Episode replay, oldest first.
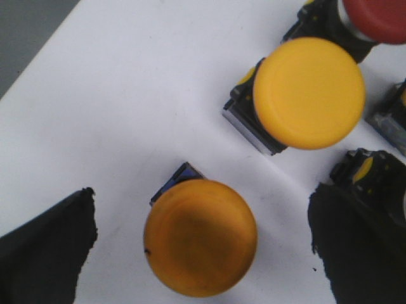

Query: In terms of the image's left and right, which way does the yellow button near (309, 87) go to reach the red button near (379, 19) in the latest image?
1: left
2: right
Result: 2
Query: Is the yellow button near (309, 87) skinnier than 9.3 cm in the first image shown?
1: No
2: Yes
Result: 2
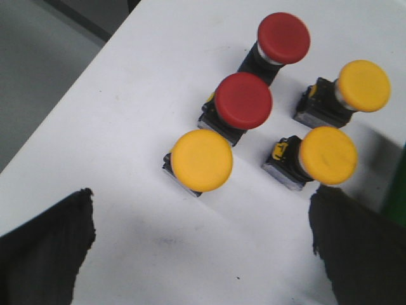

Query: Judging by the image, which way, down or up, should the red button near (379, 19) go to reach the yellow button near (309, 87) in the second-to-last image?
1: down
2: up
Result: 1
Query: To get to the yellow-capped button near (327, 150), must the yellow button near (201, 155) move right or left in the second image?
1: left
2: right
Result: 2
